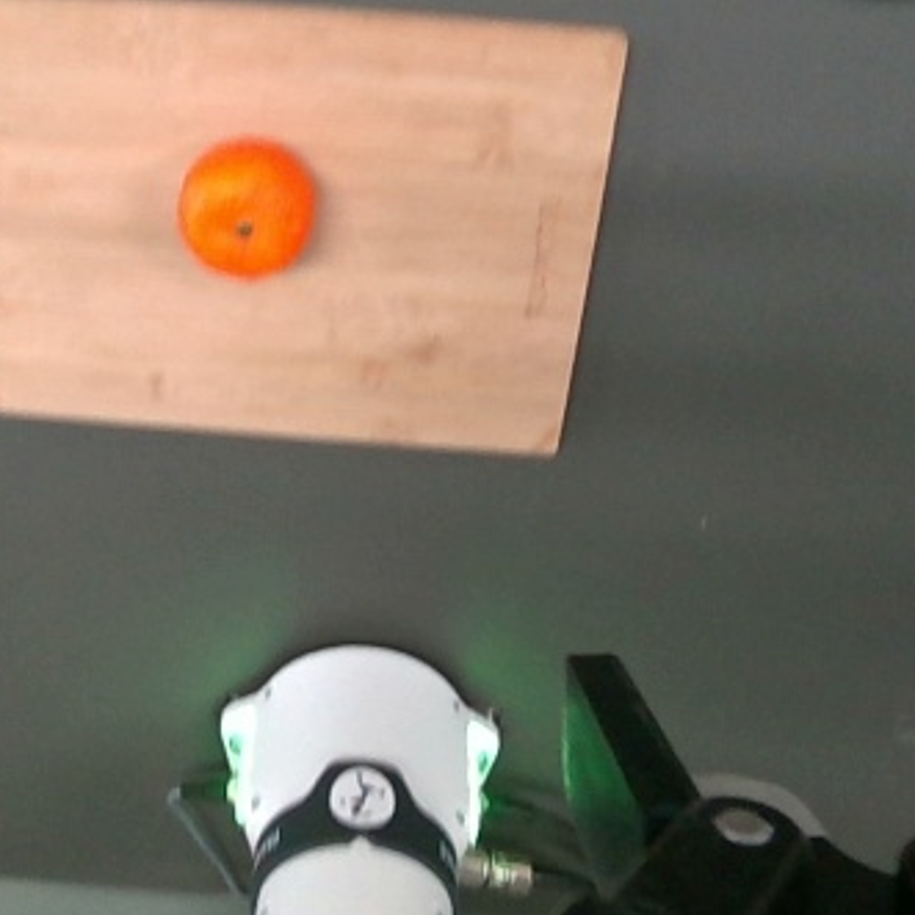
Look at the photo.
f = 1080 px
### If you covered the half of the photo that does show the orange at (250, 186), which half would stay visible, left or right?
[A] left
[B] right
B

### Which side of the image, right or left, is nearer to the orange at (250, 186)?
[A] right
[B] left
B

